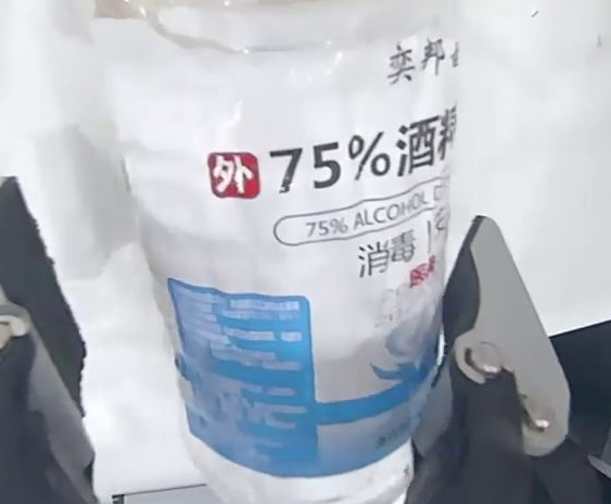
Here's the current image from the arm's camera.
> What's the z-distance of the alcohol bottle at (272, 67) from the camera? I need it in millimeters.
64
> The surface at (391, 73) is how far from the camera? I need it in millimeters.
69
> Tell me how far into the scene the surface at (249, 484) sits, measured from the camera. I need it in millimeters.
114
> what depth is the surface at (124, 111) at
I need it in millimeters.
71
